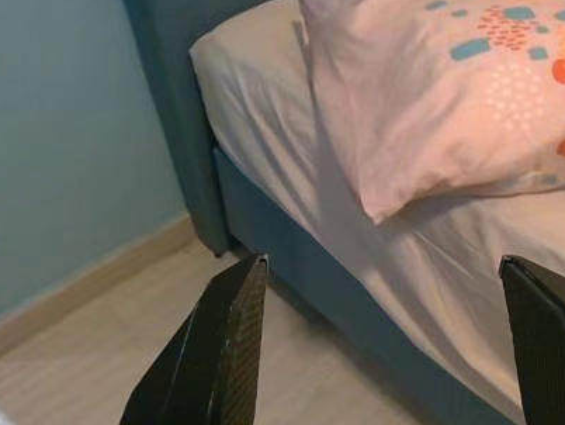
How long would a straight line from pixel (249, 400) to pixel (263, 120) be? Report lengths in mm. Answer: Just about 649 mm.
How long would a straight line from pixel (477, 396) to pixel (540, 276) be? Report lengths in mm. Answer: Just about 599 mm.
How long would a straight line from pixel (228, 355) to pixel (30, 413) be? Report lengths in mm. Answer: Just about 971 mm.
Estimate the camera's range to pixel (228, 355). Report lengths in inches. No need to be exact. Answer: Looks like 3 in.
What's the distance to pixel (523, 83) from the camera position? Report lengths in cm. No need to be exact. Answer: Looks like 48 cm.
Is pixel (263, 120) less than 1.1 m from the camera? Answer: yes
